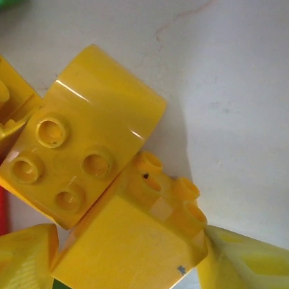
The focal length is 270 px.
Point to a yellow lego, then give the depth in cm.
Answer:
(138, 245), 7.7 cm

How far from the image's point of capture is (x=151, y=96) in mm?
87

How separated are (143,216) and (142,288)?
25 millimetres

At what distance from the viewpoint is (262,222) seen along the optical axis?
0.11 m

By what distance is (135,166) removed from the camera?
0.289ft

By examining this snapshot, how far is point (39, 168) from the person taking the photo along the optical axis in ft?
0.26

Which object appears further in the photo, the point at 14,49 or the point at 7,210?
the point at 7,210

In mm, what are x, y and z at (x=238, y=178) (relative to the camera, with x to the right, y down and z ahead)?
(34, 13, 103)

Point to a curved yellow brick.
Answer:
(80, 157)

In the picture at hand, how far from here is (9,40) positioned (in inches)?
3.49

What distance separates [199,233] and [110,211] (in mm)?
29

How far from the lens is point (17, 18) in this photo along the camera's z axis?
8.6cm

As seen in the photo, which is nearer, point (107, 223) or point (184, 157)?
point (107, 223)

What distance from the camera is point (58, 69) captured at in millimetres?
92

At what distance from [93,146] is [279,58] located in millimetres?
64

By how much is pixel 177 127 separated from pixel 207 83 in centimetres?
1.8

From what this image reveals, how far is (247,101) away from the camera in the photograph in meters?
0.09

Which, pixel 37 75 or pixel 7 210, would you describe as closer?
pixel 37 75

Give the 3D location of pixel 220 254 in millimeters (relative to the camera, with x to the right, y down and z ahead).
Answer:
(20, 29, 74)
